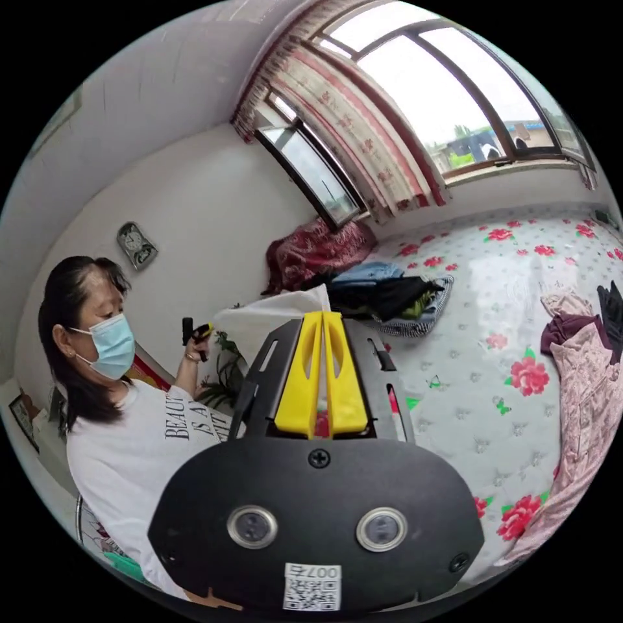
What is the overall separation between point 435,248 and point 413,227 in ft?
1.740

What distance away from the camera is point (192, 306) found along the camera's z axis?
1482mm

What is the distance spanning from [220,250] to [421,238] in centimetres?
184.9

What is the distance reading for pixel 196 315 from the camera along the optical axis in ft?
4.926

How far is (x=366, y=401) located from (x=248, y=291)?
182.9 cm

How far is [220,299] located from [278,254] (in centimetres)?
70.8

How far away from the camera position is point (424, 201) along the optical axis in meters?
1.168

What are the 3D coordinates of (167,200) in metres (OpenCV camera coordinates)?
(-1.441, -1.168, 1.229)

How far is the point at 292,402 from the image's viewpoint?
6.7 centimetres

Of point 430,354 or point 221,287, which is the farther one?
point 221,287

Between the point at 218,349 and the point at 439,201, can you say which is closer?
the point at 439,201

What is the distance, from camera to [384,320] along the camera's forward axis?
729mm

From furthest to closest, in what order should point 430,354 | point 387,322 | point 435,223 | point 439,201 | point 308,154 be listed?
point 308,154 → point 435,223 → point 439,201 → point 387,322 → point 430,354

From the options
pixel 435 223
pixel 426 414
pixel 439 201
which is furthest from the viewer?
pixel 435 223

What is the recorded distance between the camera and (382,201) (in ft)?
4.588

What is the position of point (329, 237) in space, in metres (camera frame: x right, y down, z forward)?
(0.166, -0.800, 1.694)

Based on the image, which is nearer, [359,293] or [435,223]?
[359,293]

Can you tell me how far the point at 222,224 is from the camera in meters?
1.561

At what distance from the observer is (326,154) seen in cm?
150.9

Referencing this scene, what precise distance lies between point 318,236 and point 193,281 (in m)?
1.267

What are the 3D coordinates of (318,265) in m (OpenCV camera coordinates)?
(0.051, -0.462, 1.562)

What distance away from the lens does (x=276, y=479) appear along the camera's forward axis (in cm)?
3.9

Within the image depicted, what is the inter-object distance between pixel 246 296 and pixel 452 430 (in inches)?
71.15
